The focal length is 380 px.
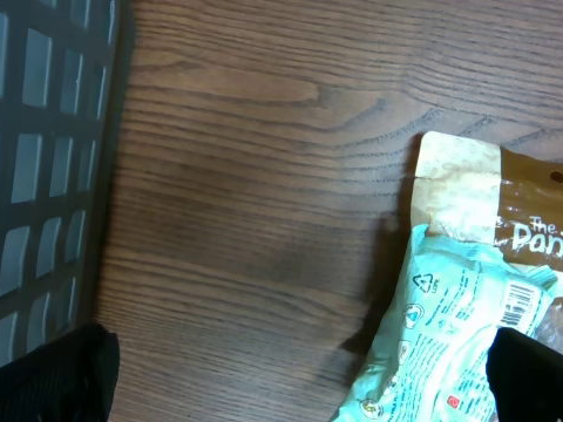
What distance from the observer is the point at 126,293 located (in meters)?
0.251

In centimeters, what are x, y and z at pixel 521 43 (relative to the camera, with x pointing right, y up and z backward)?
(13.6, 9.5, -21.0)

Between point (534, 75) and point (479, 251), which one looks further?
point (534, 75)

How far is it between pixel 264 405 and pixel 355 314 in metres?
0.087

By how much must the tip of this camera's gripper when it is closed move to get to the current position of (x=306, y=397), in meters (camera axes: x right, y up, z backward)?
(0.014, -0.088, -0.151)

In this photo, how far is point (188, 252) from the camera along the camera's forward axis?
0.800ft

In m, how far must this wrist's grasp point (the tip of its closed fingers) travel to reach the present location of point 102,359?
0.047

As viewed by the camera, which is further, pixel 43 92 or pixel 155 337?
pixel 155 337

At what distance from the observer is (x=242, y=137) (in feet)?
0.763

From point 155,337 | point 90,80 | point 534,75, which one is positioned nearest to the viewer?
point 90,80

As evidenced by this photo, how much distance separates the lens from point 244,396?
0.251 metres

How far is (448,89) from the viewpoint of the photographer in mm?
217

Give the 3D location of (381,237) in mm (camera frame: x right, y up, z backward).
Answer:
(61, -16, -230)

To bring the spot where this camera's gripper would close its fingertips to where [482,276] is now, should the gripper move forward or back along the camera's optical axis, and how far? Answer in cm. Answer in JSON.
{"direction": "forward", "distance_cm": 8.3}

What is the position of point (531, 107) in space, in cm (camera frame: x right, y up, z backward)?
(14.4, 6.0, -21.3)

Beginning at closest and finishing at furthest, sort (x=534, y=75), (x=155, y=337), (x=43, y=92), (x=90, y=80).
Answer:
(x=43, y=92) → (x=90, y=80) → (x=534, y=75) → (x=155, y=337)

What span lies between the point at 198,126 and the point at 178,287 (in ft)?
0.339

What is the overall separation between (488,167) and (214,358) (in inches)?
7.97

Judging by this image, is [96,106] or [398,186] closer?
[96,106]

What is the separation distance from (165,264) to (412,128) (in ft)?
0.570

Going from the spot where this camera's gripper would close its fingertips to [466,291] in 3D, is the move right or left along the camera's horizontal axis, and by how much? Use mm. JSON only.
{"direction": "right", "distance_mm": 85}

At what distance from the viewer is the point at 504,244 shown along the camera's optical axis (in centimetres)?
19.0

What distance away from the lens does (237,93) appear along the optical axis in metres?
0.230

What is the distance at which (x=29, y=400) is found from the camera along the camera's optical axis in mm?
73

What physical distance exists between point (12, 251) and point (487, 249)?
8.33 inches

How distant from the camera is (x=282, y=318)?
242 mm
